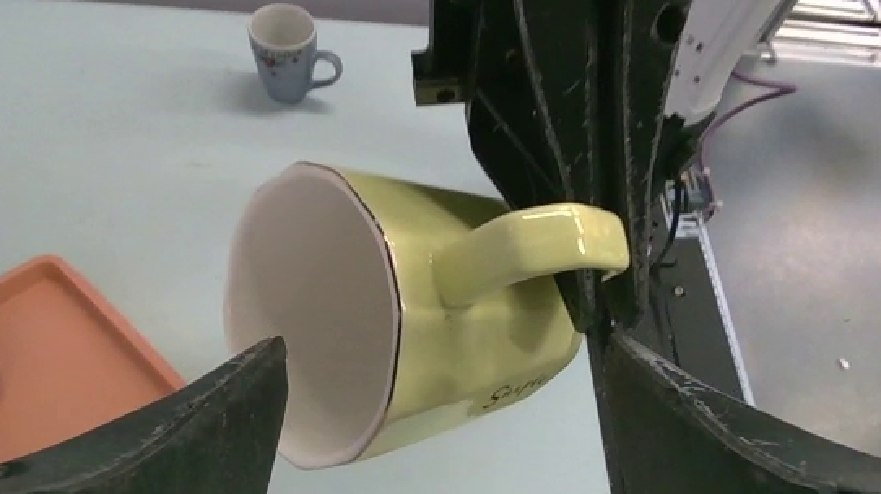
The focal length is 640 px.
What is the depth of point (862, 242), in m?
0.72
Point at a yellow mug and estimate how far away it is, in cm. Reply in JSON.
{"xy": [412, 299], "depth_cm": 15.3}
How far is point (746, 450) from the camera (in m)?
0.08
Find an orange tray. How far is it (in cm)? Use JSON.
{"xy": [77, 368], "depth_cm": 52.4}
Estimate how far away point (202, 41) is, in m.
0.75
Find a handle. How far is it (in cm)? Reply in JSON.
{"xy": [532, 242], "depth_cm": 14.7}
